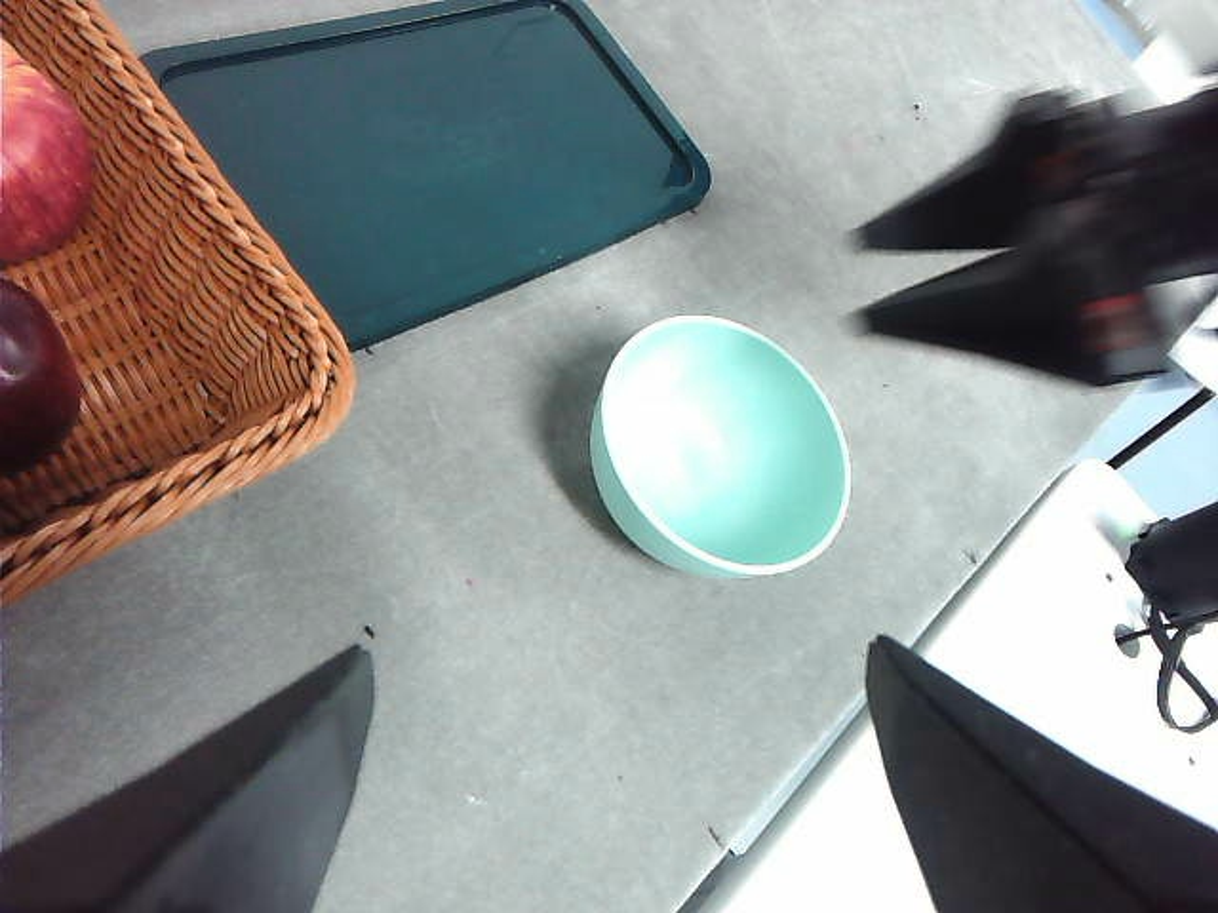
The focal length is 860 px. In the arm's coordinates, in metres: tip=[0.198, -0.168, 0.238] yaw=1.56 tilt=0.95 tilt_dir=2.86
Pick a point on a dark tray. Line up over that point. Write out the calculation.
Dark tray: pixel (421, 160)
Where the gripper would land: (400, 852)
Gap right in the picture: about -0.033 m (measured parallel to the ground, though from here the point appears right of the landing spot)
Gap up in the picture: about 0.306 m
Picture right, in the arm's axes = (cos(yaw), sin(yaw)) = (cos(1.56), sin(1.56)) = (0.011, 1.000)
Picture up, in the arm's axes = (-sin(yaw), cos(yaw)) = (-1.000, 0.011)
Move = gap right * picture right + gap up * picture up = -0.033 * (0.011, 1.000) + 0.306 * (-1.000, 0.011) = (-0.306, -0.030) m
Target = tip + move = (0.198, -0.168) + (-0.306, -0.030) = (-0.108, -0.198) m
Length of the move = sqrt((-0.306)^2 + (-0.030)^2) = 0.307 m
Lined up before the move (within 0.02 m)? 0.307 >= 0.02, so no
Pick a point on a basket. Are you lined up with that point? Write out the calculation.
Basket: pixel (193, 381)
Where the gripper would land: (400, 852)
Gap right in the picture: about -0.101 m
Gap up in the picture: about 0.155 m
Picture right, in the arm's axes = (cos(yaw), sin(yaw)) = (cos(1.56), sin(1.56)) = (0.011, 1.000)
Picture up, in the arm's axes = (-sin(yaw), cos(yaw)) = (-1.000, 0.011)
Move = gap right * picture right + gap up * picture up = -0.101 * (0.011, 1.000) + 0.155 * (-1.000, 0.011) = (-0.156, -0.099) m
Target = tip + move = (0.198, -0.168) + (-0.156, -0.099) = (0.042, -0.267) m
Length of the move = sqrt((-0.156)^2 + (-0.099)^2) = 0.185 m
Lined up (within 0.02 m)? 0.185 >= 0.02, so no
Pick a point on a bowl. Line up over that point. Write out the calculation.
Bowl: pixel (724, 447)
Where the gripper would land: (400, 852)
Gap right in the picture: about 0.134 m
Gap up in the picture: about 0.190 m
Picture right, in the arm's axes = (cos(yaw), sin(yaw)) = (cos(1.56), sin(1.56)) = (0.011, 1.000)
Picture up, in the arm's axes = (-sin(yaw), cos(yaw)) = (-1.000, 0.011)
Move = gap right * picture right + gap up * picture up = 0.134 * (0.011, 1.000) + 0.190 * (-1.000, 0.011) = (-0.189, 0.136) m
Target = tip + move = (0.198, -0.168) + (-0.189, 0.136) = (0.009, -0.032) m
Length of the move = sqrt((-0.189)^2 + 0.136^2) = 0.233 m
Lined up before the move (within 0.02 m)? 0.233 >= 0.02, so no
